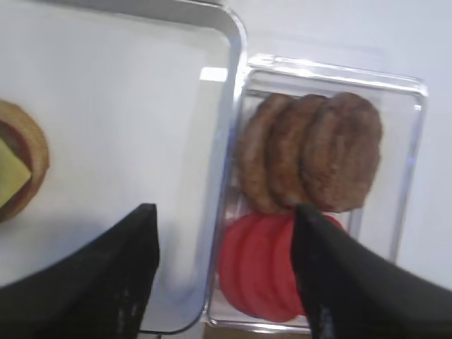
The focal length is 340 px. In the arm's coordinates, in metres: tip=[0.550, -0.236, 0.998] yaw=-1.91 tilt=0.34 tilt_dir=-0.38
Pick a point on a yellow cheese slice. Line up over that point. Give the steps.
Yellow cheese slice: pixel (15, 173)
Spot straight below the gripper: (223, 184)
Offset right in the picture ≈ -0.143 m
Offset up in the picture ≈ 0.010 m
Picture right, in the arm's axes = (cos(yaw), sin(yaw)) = (cos(-1.91), sin(-1.91)) = (-0.333, -0.943)
Picture up, in the arm's axes = (-sin(yaw), cos(yaw)) = (0.943, -0.333)
Move = offset right × picture right + offset up × picture up = -0.143 × (-0.333, -0.943) + 0.010 × (0.943, -0.333) = (0.057, 0.132) m
Target = tip + move = (0.550, -0.236) + (0.057, 0.132) = (0.607, -0.104) m
Distance to move = √(0.057² + 0.132²) = 0.144 m
Already lined up (within 0.02 m)? 0.144 ≥ 0.02, so no
